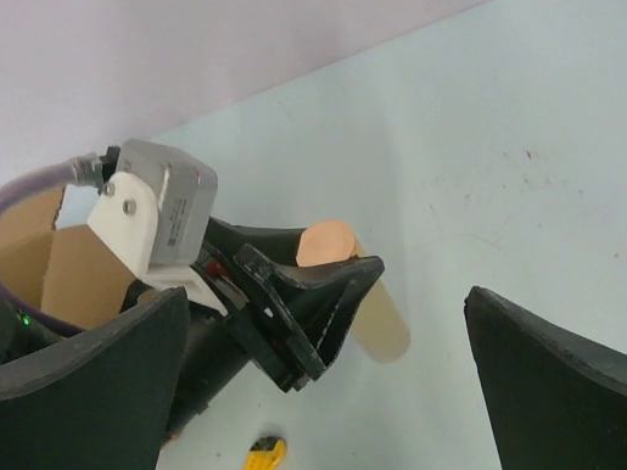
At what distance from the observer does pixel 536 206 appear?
43.7cm

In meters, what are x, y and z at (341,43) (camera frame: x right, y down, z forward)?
(0.036, -0.244, 0.611)

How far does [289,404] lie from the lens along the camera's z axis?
0.434 metres

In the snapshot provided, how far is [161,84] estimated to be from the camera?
0.633 m

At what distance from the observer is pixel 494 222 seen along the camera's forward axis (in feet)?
1.460

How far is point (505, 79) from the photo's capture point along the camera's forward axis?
1.706 ft

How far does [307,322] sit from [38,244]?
278 millimetres

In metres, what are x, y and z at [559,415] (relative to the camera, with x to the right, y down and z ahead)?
(0.047, 0.034, 0.088)

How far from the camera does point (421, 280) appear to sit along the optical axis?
1.452 feet

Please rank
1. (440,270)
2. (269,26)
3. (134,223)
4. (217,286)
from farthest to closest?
(269,26)
(440,270)
(217,286)
(134,223)

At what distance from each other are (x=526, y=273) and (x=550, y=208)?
68 mm

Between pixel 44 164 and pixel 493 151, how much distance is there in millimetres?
638

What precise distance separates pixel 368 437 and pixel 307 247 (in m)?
0.189

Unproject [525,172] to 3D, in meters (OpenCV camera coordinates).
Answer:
(0.205, -0.061, 0.458)

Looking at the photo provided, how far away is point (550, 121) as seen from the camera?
475 millimetres

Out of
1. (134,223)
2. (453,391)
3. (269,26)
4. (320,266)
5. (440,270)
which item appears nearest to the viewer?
(134,223)

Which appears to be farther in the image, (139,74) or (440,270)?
(139,74)

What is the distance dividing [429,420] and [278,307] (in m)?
0.217

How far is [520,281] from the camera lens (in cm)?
40.9

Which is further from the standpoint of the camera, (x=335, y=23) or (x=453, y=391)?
(x=335, y=23)

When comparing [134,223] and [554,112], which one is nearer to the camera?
[134,223]

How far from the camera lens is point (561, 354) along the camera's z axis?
9.0 cm
